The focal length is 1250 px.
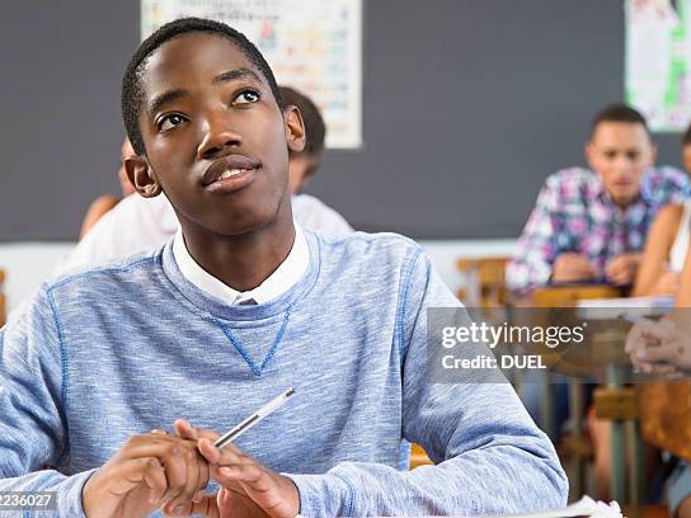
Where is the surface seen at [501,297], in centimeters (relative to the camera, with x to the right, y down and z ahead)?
(65, 16, 519)

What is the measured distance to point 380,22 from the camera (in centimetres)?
515

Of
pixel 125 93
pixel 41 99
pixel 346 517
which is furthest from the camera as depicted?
pixel 41 99

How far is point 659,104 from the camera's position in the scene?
539 centimetres

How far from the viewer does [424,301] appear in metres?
1.22

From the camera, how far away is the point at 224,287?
1.16 meters

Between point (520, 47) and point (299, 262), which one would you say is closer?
point (299, 262)

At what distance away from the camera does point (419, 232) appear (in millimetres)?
5201

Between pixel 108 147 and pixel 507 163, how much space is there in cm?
166

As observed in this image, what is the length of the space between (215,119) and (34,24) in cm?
405

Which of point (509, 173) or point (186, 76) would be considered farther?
point (509, 173)

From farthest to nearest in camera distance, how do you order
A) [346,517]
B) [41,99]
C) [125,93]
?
1. [41,99]
2. [125,93]
3. [346,517]

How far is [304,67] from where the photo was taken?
522 centimetres

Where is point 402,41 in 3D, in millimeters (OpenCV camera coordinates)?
(233, -899, 5147)

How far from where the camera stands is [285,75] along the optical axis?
5210 mm

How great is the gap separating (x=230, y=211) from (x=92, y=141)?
400 centimetres

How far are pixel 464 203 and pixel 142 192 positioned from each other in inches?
162

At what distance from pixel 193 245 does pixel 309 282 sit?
0.38ft

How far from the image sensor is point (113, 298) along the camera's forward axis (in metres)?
1.19

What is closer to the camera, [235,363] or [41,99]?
[235,363]

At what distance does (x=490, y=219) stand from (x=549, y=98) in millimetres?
568

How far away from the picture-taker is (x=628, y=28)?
17.5 ft

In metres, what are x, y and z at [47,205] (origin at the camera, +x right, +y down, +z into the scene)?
(-1.18, -0.21, 4.97)
